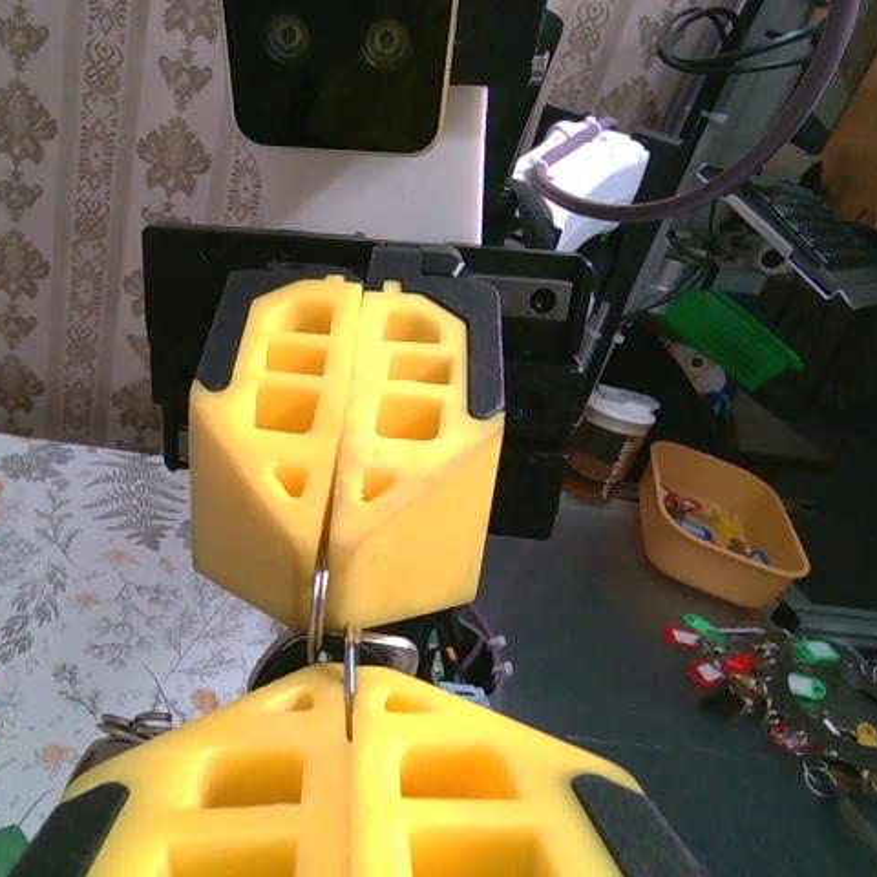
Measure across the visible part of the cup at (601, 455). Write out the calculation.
Real size: about 14.1 cm
Edge pixels: (583, 496), (630, 391)
Size in pixels = sqrt((630 - 583)^2 + (496 - 391)^2) = 115 px
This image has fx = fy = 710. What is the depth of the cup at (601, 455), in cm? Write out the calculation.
Depth = focal length * real size / size in pixels = 710 * 14.1 / 115 = 87.1 cm
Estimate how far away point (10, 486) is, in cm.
65.9
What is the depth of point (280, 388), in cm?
11.2
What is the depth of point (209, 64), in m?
0.630
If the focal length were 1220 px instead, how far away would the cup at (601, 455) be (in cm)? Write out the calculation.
Depth = focal length * real size / size in pixels = 1220 * 14.1 / 115 = 149.6 cm
